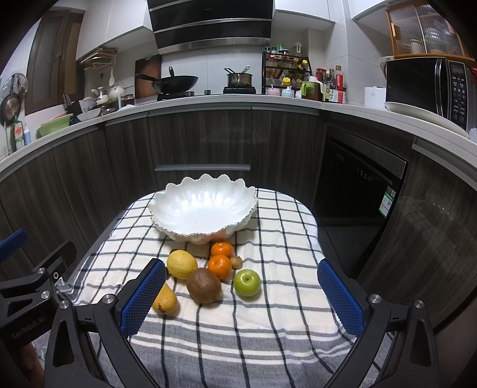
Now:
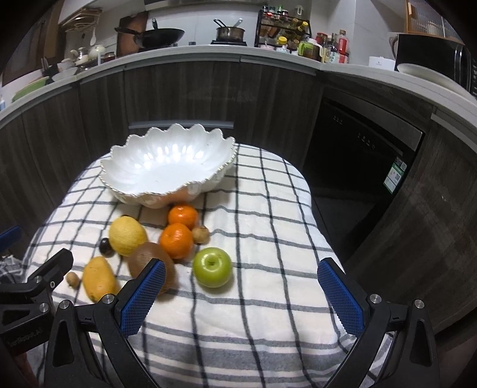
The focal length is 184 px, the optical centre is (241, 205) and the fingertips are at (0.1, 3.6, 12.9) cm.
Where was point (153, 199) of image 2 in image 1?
[199, 237]
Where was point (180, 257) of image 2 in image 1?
[223, 277]
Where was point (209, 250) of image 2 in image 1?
[244, 270]
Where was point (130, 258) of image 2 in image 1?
[188, 279]
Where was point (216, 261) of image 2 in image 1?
[250, 277]
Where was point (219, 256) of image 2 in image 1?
[252, 274]
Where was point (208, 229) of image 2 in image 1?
[241, 258]
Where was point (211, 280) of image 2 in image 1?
[247, 290]
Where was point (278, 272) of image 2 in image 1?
[292, 285]
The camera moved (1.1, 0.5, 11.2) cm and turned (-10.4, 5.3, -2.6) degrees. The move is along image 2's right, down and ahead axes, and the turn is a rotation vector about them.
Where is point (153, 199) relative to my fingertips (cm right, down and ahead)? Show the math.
In image 1: (199, 237)
Lens distortion: too large to triangulate
Estimated depth ~ 24.4 cm
Right of the camera ~ -12.7 cm
Down from the camera ~ -0.9 cm
From the fingertips = (right, down, depth) - fingertips = (-12.7, -0.9, 24.4) - (0.1, 3.6, 12.9) = (-12.8, -4.5, 11.5) cm
Would the fingertips close on that exact spot? no
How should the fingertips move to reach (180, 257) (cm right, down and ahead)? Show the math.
In image 1: (223, 277)
Lens distortion: too large to triangulate
Estimated depth ~ 22.2 cm
Right of the camera ~ -8.0 cm
Down from the camera ~ 6.7 cm
From the fingertips = (right, down, depth) - fingertips = (-8.0, 6.7, 22.2) - (0.1, 3.6, 12.9) = (-8.1, 3.1, 9.3) cm
Would the fingertips close on that exact spot? no
